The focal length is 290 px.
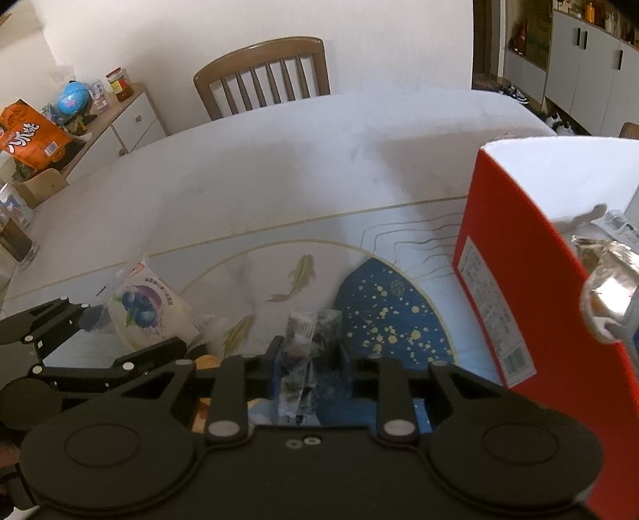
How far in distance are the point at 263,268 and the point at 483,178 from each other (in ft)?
0.605

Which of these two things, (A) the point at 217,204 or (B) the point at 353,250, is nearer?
(B) the point at 353,250

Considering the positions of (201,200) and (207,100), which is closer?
(201,200)

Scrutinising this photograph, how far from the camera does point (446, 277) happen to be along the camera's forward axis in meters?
0.215

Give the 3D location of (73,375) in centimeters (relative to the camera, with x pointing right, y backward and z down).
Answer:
(-13.0, -11.6, 5.5)

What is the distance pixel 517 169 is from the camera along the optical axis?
146 millimetres

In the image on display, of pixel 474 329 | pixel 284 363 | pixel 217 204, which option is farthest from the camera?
pixel 217 204

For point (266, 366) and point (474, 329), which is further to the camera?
point (474, 329)

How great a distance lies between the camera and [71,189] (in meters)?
0.493

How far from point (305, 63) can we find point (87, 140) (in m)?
0.756

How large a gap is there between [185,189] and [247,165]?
0.088 meters

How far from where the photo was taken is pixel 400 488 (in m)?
0.039

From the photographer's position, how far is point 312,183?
30.6 cm

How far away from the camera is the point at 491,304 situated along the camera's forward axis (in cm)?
16.6

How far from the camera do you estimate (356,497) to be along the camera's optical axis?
3.8 cm

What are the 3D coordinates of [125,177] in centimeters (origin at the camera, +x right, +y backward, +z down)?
(-32.8, -42.9, -16.9)

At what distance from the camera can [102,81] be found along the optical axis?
78.3 cm

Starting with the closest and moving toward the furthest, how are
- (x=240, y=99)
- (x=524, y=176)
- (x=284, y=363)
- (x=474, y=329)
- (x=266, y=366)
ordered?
(x=266, y=366)
(x=284, y=363)
(x=524, y=176)
(x=474, y=329)
(x=240, y=99)

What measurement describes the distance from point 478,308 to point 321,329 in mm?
126

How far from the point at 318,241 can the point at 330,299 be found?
0.059m

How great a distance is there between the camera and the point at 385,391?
0.244 feet

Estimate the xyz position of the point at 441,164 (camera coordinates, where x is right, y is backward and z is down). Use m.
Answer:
(0.142, -0.292, -0.120)

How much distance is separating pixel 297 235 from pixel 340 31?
966 millimetres
